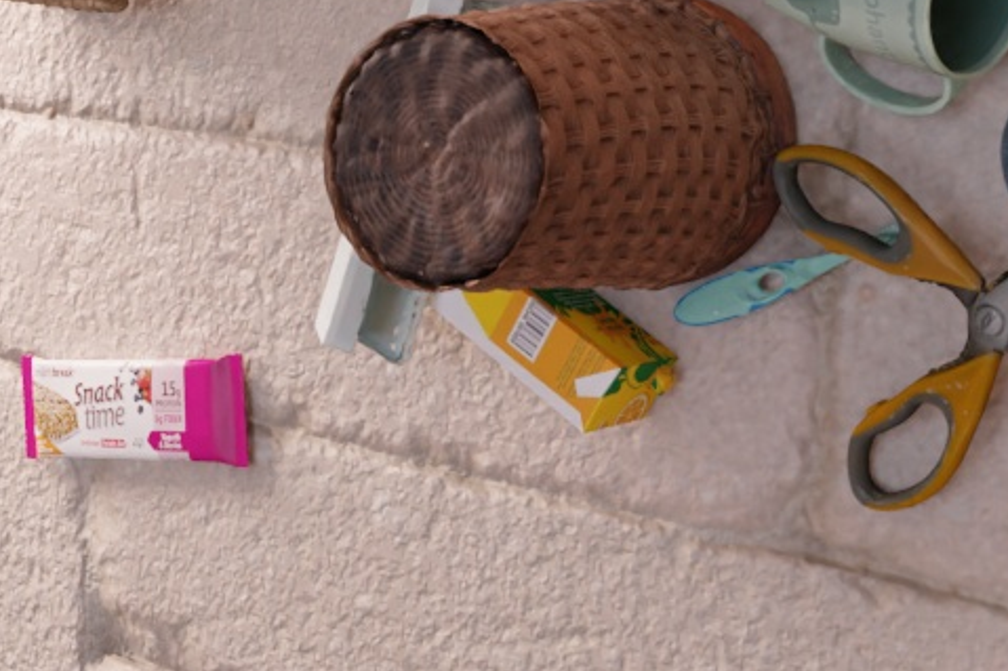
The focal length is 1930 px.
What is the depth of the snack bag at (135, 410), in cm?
121.2
